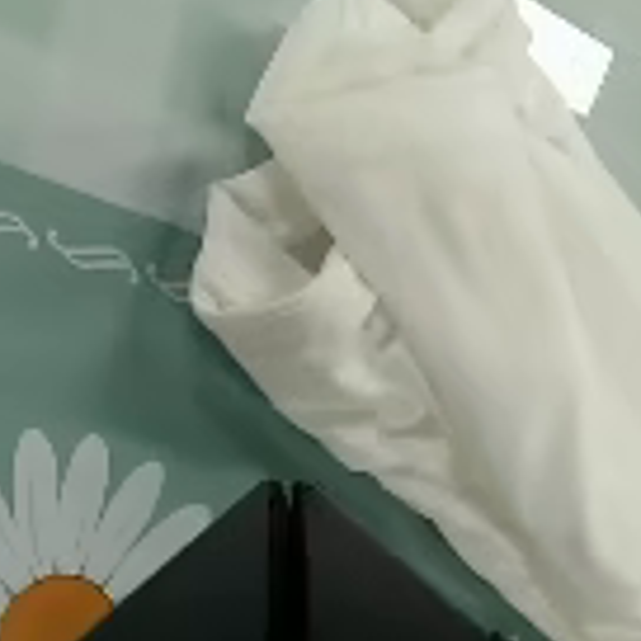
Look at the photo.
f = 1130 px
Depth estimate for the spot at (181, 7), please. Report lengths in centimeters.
37.7 cm.
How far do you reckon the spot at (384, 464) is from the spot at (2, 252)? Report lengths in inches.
5.6 in.
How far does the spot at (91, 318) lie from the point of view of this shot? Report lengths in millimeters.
341 mm.
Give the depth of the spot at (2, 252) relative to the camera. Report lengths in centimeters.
32.7 cm.
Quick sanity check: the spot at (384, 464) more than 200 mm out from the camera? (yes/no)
Yes.
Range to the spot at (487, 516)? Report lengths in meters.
0.389 m.
